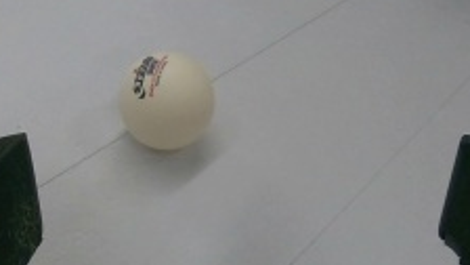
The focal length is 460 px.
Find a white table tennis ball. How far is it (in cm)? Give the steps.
Position in the image: (166, 95)
Endpoints: (166, 53), (166, 148)
Span in the image = 148 - 53 = 95 px
True span ≈ 3.7 cm
Distance from the camera = focal length · true span / span in the image = 460 · 3.7 / 95 = 17.9 cm
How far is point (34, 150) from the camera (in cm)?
19.0
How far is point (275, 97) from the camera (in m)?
0.229
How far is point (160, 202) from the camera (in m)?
0.182
